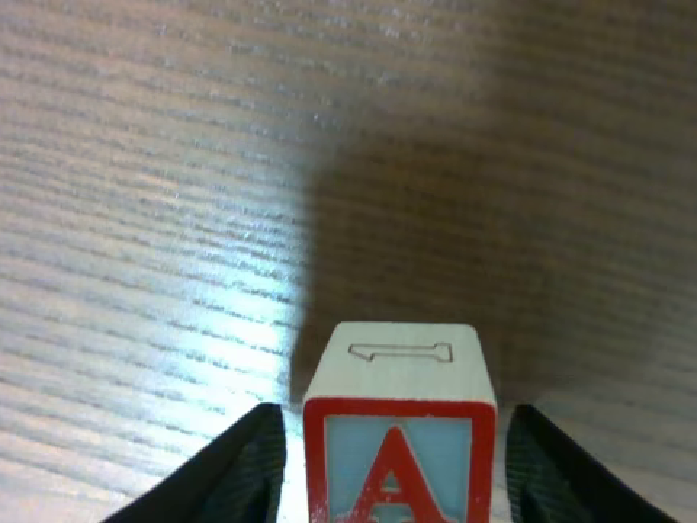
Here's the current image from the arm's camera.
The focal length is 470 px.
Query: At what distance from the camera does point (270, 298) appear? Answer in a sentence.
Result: Point (270, 298) is at a depth of 10.2 centimeters.
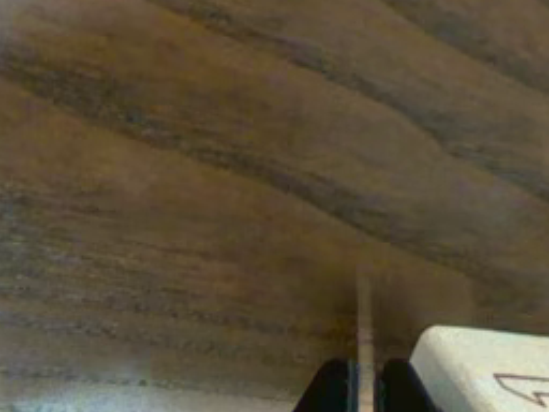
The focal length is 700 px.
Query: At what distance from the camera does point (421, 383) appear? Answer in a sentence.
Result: Point (421, 383) is at a depth of 8.7 centimeters.
